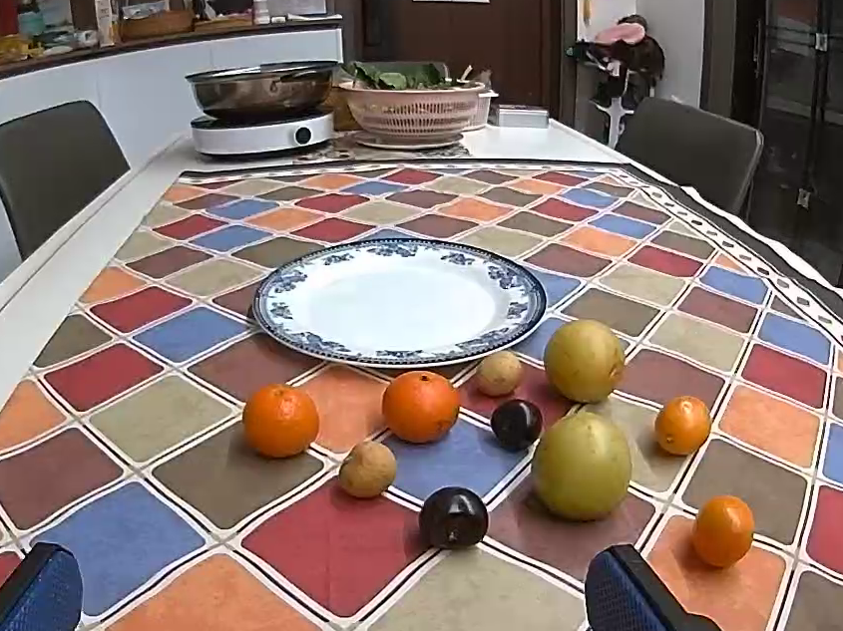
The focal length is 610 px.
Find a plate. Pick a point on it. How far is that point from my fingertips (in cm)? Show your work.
Where the fingertips would meet: pixel (332, 536), depth: about 13.1 cm
Plate: pixel (398, 303), depth: about 46.2 cm
Ahead = object depth - fingertip depth = 46.2 - 13.1 = 33.1 cm
Right of the fingertips: about 4.9 cm
Down from the fingertips: about -9.0 cm
Straight-line distance = sqrt(ahead^2 + right^2 + down^2) = sqrt(33.1^2 + 4.9^2 + (-9.0)^2) = 34.6 cm
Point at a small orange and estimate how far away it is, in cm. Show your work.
Position in the image: (420, 406)
Edges: (381, 407), (459, 407)
Span in the image = 459 - 381 = 78 px
Actual span: about 4.0 cm
Distance from the camera = focal length * actual span / span in the image = 610 * 4.0 / 78 = 31.3 cm
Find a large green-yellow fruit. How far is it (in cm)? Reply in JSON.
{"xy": [581, 473], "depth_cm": 25.0}
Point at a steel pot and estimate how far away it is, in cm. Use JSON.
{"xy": [276, 87], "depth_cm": 88.1}
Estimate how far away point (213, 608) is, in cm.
23.8
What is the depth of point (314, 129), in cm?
93.4
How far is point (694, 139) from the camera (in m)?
0.830
